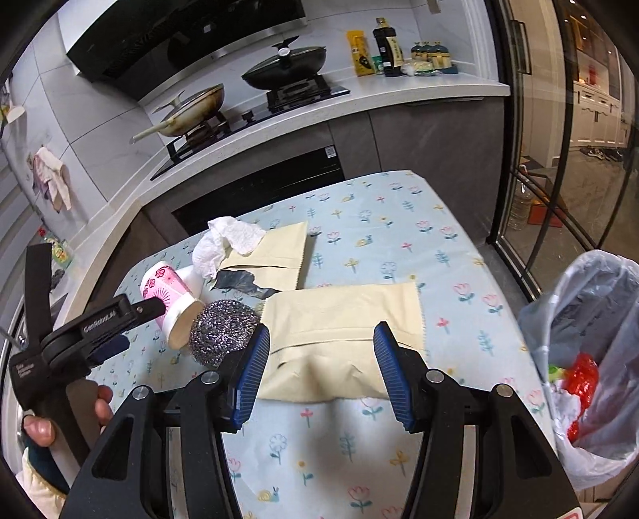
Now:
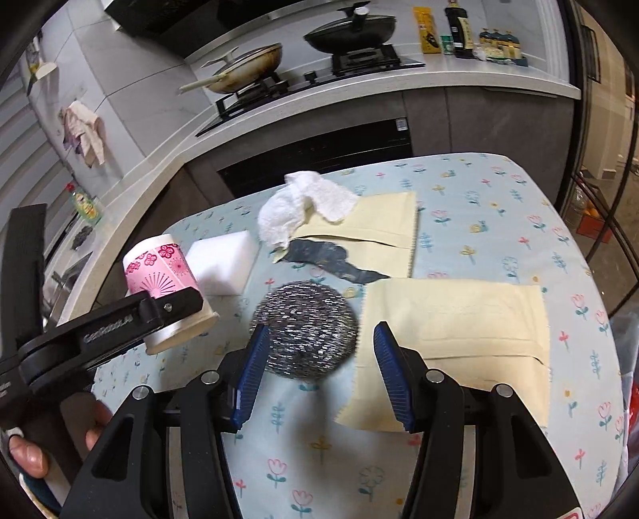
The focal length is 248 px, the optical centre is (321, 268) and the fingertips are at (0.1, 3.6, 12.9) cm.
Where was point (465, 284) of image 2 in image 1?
[335, 290]
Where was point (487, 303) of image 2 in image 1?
[348, 301]
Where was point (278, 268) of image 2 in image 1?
[212, 294]
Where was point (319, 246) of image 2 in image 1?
[237, 274]
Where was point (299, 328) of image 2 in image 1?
[217, 333]
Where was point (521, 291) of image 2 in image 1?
[389, 288]
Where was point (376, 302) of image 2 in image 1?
[269, 310]
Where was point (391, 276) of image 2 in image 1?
[282, 290]
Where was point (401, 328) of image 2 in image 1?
[281, 327]
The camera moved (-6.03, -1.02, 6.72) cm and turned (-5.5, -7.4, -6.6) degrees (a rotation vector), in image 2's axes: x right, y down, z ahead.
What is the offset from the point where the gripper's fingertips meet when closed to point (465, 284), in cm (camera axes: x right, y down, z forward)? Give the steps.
Match in image 1: (335, 290)
Lens distortion: too large to triangulate
Depth by eye: about 14.8 cm
Right of the camera: about 9.8 cm
Down from the camera: about 1.1 cm
Offset = (right, down, depth) - fingertips = (9.8, 1.1, 14.8) - (0.1, 3.6, 12.9) = (9.7, -2.5, 1.9) cm
Is that point where the fingertips would close? no
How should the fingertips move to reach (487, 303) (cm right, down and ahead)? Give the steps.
Match in image 1: (348, 301)
Lens distortion: too large to triangulate
Depth by eye: about 13.3 cm
Right of the camera: about 10.7 cm
Down from the camera: about 2.2 cm
Offset = (right, down, depth) - fingertips = (10.7, 2.2, 13.3) - (0.1, 3.6, 12.9) = (10.6, -1.4, 0.4) cm
Is that point where the fingertips would close? no
